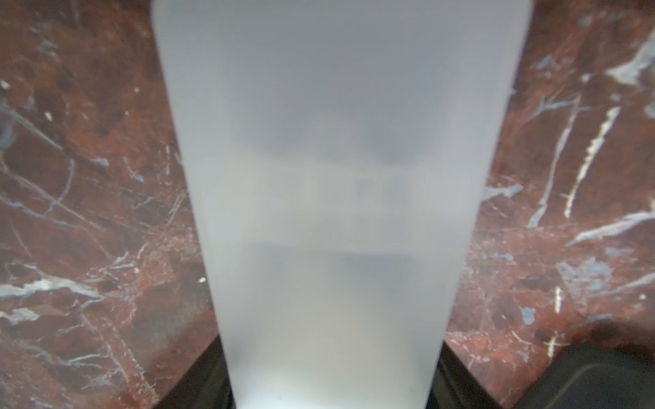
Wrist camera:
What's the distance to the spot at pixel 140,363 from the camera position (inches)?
Close to 4.9 inches.
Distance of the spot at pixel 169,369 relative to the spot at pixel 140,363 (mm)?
Best guess: 17 millimeters.
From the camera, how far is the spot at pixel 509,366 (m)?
That's 0.101 meters.
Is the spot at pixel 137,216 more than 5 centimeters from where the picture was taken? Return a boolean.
True
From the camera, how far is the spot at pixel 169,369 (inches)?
4.9 inches, roughly.
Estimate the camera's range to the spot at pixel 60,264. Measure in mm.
Roughly 105 millimeters.
